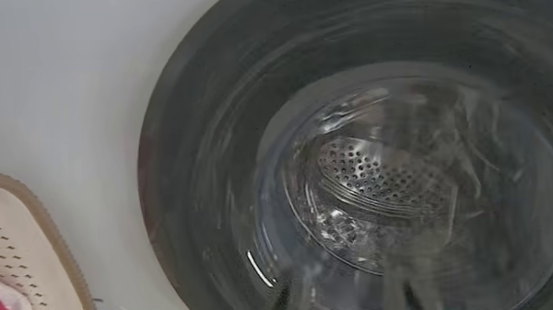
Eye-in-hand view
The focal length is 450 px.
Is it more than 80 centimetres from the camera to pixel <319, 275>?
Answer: no
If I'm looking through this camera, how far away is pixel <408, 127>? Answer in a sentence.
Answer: From the lens, pixel <408, 127> is about 17.0 inches away.
